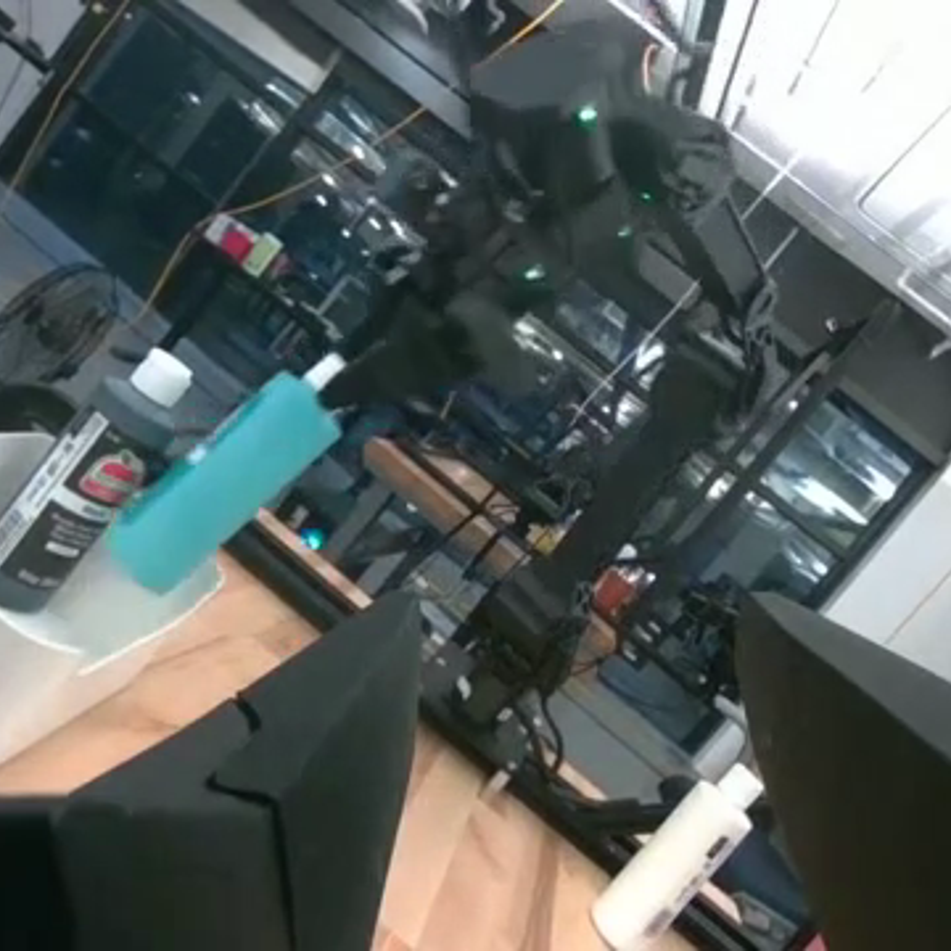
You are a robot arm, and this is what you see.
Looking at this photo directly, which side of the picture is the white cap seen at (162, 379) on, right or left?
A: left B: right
A: left
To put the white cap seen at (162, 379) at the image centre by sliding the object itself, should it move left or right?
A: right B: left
A: right
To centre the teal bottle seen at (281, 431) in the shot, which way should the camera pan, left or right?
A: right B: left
B: left
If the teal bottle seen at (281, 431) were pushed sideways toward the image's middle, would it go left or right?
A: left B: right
B: right
